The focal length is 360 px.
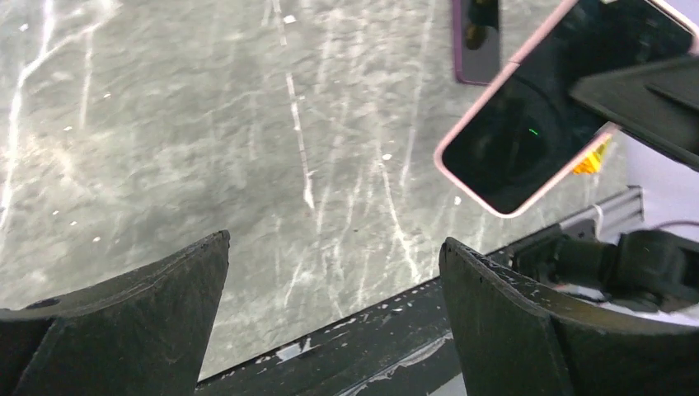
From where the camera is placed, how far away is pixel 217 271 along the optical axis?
0.135 m

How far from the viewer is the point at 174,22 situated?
23.6cm

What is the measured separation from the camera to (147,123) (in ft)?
0.759

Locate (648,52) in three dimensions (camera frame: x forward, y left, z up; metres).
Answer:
(0.198, -0.169, 0.083)

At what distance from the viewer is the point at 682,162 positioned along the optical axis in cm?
19.4

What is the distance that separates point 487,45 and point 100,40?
0.363 metres

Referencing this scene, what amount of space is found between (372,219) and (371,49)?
0.154 meters

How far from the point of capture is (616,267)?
0.398 metres

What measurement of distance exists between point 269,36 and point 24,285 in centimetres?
22.5

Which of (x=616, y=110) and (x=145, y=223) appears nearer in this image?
(x=616, y=110)

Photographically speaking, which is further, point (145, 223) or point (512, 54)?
point (512, 54)

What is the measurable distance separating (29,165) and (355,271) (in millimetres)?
239

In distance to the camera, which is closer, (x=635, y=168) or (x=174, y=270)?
(x=174, y=270)

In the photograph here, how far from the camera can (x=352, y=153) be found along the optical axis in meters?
0.315

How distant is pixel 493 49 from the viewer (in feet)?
1.316

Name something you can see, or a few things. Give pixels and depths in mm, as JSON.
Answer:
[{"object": "phone", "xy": [528, 124], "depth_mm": 229}]

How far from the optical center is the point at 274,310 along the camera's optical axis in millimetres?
282

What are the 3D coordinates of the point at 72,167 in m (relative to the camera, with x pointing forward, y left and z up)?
(0.211, 0.166, 0.020)
